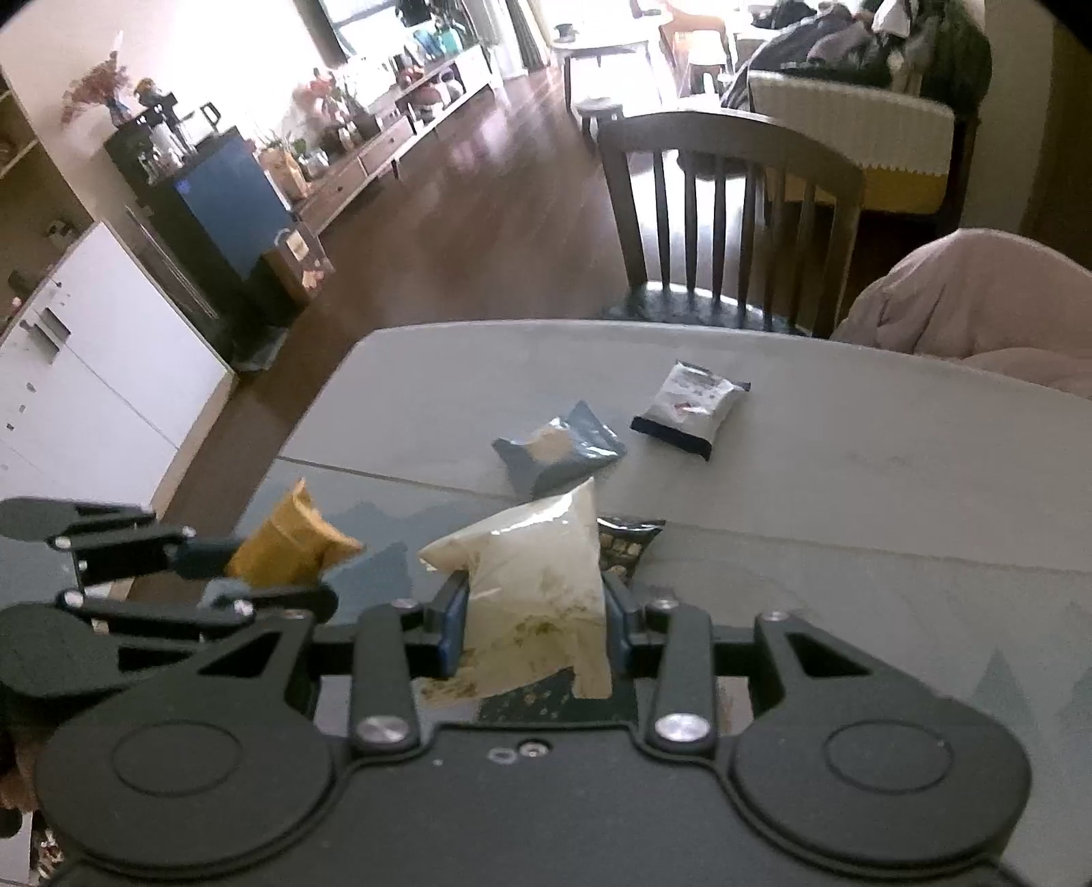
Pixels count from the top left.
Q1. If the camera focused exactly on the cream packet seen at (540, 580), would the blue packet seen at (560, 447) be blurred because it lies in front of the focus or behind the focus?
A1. behind the focus

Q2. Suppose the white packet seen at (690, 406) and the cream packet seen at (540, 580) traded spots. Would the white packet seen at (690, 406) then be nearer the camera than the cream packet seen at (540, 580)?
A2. yes

